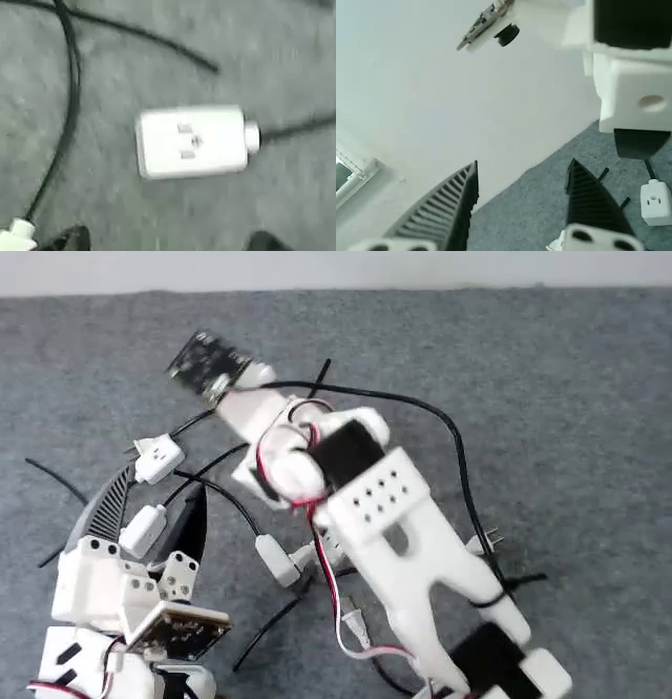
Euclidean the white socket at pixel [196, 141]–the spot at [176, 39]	2.3 inches.
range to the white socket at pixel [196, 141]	10.7 inches.
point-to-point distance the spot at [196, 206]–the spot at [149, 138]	1.7 inches.
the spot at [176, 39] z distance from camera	11.8 inches.
